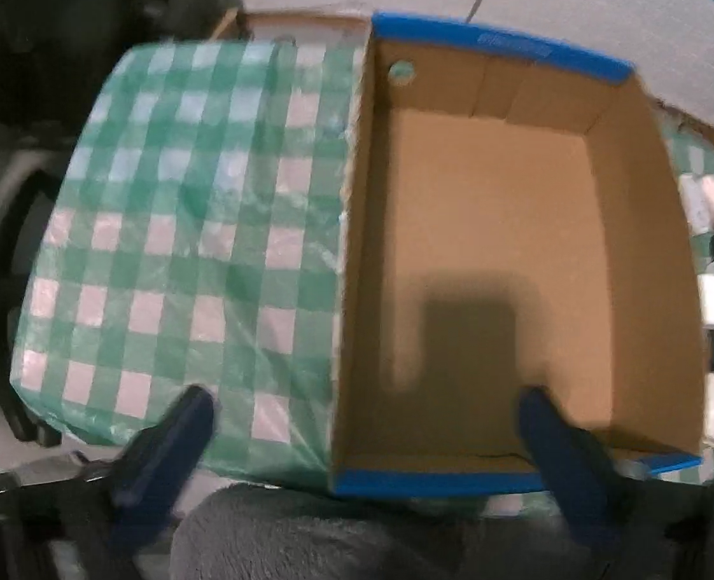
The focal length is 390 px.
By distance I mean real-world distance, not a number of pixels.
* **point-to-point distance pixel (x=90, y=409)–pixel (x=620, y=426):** 0.432m
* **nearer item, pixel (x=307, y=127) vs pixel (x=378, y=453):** Pixel (x=378, y=453)
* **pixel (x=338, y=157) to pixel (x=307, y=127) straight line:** 0.044m
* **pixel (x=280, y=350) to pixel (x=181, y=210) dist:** 0.152m
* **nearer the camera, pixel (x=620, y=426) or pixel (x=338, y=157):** Pixel (x=620, y=426)
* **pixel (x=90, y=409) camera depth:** 0.258m
